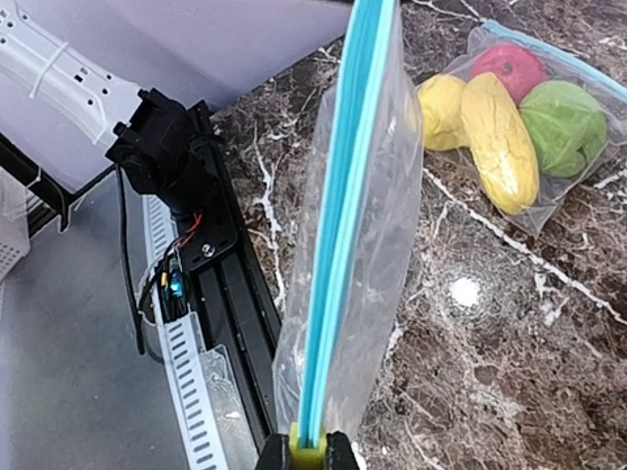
1. How far from pixel (293, 143) is pixel (358, 97), in cm?
Approx. 44.8 centimeters
2. Could you check which is nearer to the camera, pixel (397, 456) or pixel (293, 143)?
Pixel (397, 456)
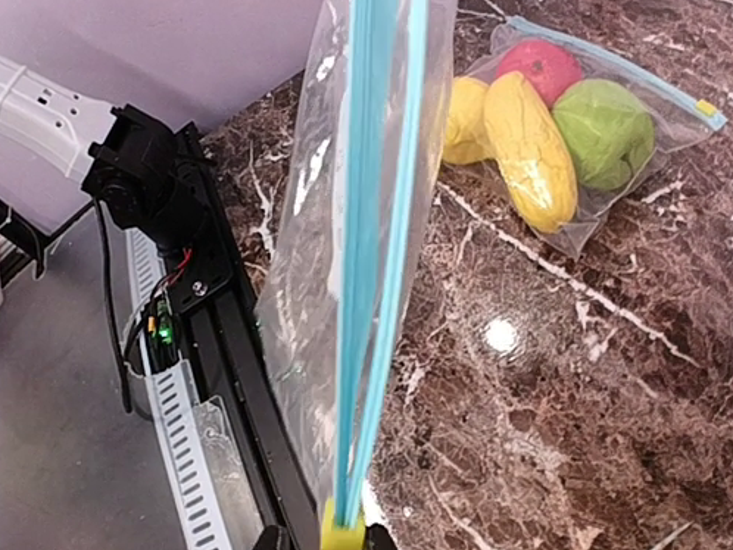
3. How far from pixel (557, 419) is pixel (679, 352), in cm?
Approx. 9.2 centimeters
4. Could you check which is nearer to the camera, pixel (557, 419) or pixel (271, 252)?
Pixel (557, 419)
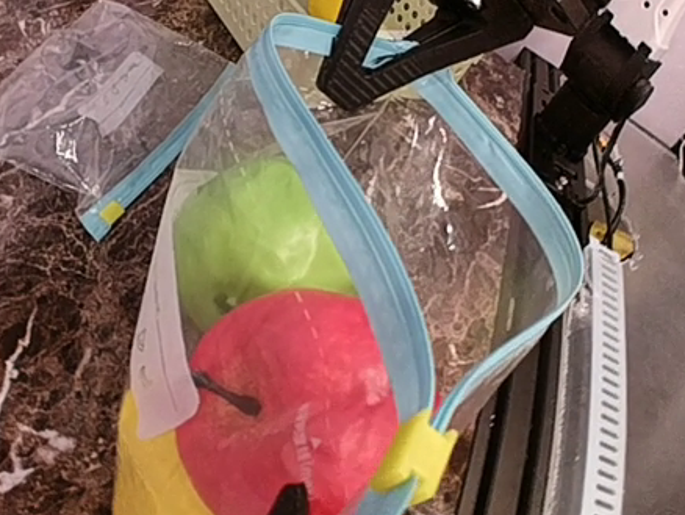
5. How far from pixel (352, 111) is pixel (340, 71), in cm?
Approx. 2.7 centimeters
6. Could you check which is nearer to the camera, pixel (620, 166) or pixel (299, 385)?
Pixel (299, 385)
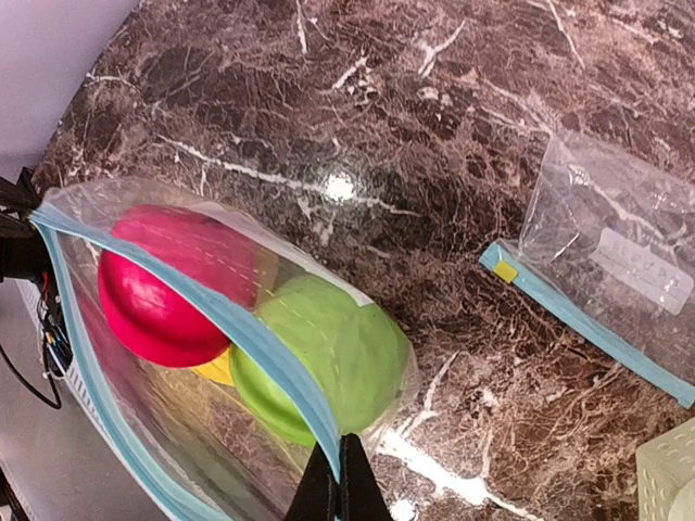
7. How far from pixel (478, 226) is pixel (594, 402), in cm?
Approx. 14.8 centimeters
8. Could you check which is nearer to the camera, pixel (594, 402) or pixel (111, 283)?
Pixel (111, 283)
